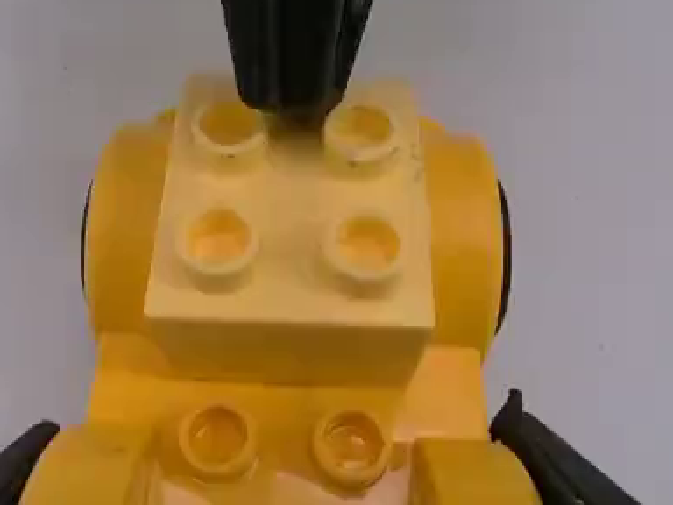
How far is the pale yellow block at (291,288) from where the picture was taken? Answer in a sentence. The pale yellow block at (291,288) sits 3.0 in from the camera.
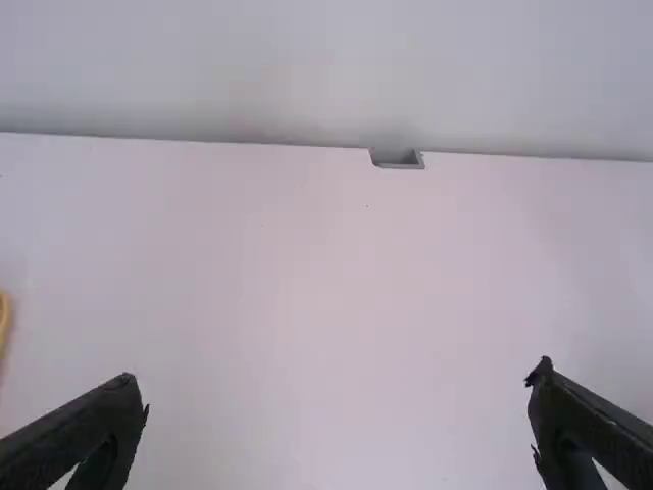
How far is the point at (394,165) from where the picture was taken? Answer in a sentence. The point at (394,165) sits 18.6 in from the camera.
